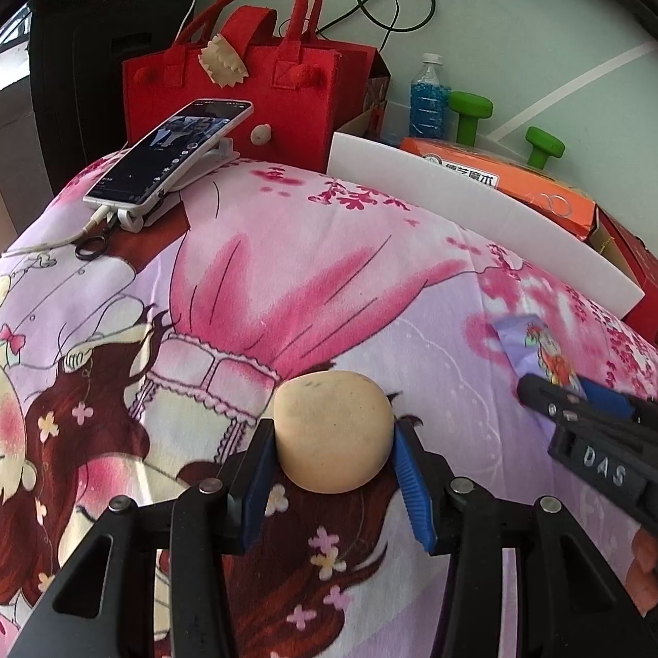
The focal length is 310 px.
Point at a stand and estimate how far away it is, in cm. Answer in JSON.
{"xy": [200, 173], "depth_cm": 22.0}
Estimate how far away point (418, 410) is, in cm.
13.9
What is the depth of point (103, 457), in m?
0.098
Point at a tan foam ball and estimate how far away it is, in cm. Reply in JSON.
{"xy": [333, 430], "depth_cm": 10.7}
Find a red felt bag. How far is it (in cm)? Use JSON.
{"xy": [243, 91], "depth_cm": 23.7}
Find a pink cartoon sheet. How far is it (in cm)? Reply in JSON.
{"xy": [282, 283], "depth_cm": 16.8}
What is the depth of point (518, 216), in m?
0.243
